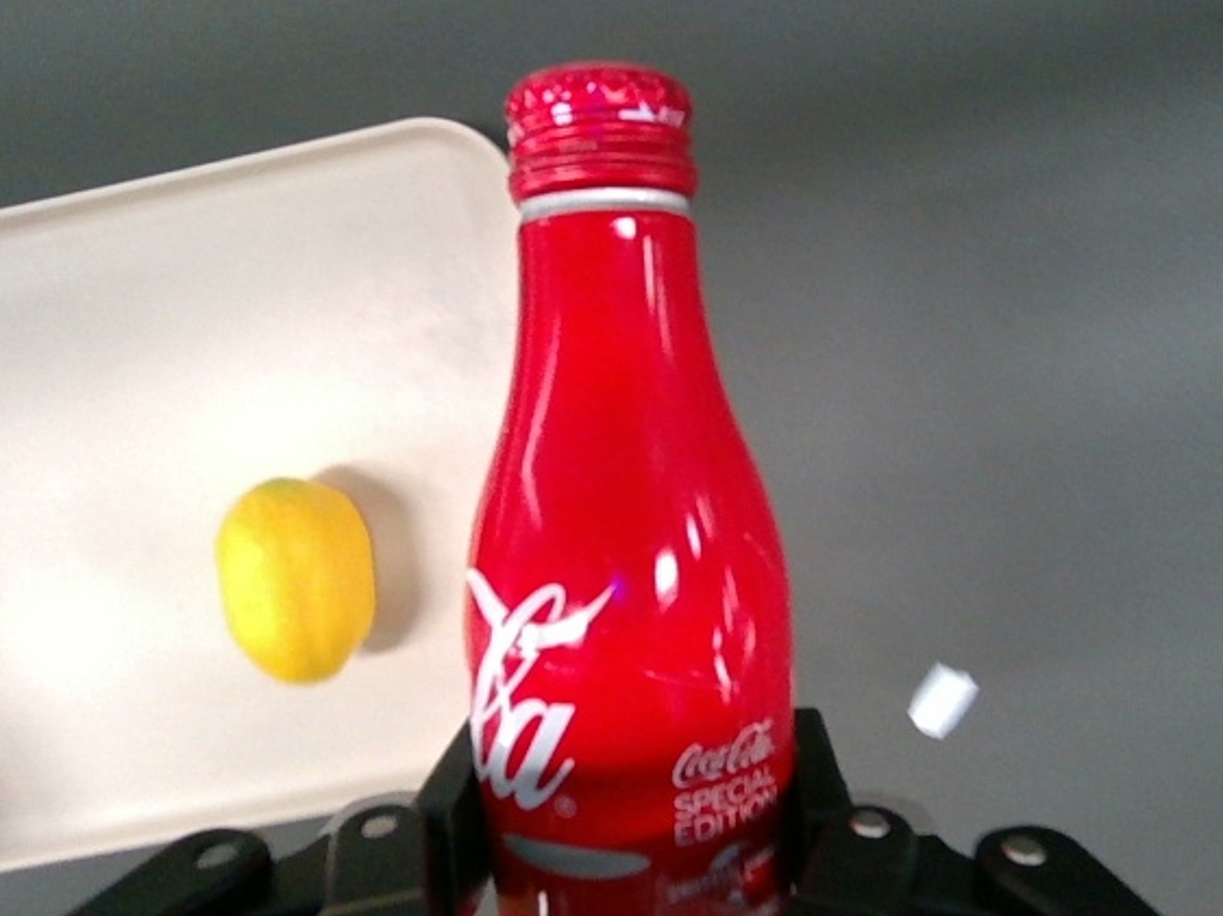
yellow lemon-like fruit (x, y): <294, 582>
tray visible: true
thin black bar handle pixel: can't see any thin black bar handle
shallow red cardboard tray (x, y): no shallow red cardboard tray in view
